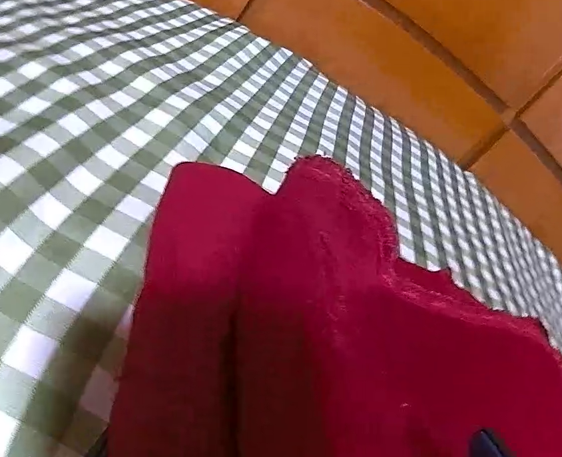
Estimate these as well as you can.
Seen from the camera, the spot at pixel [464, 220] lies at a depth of 46.4 cm.
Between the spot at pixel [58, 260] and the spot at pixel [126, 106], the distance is 13.5 cm.
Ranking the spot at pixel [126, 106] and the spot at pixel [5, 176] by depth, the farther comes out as the spot at pixel [126, 106].
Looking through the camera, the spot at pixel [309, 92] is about 45.1 cm away.
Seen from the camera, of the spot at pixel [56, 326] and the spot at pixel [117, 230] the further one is the spot at pixel [117, 230].
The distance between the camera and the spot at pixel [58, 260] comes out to 13.9 cm.
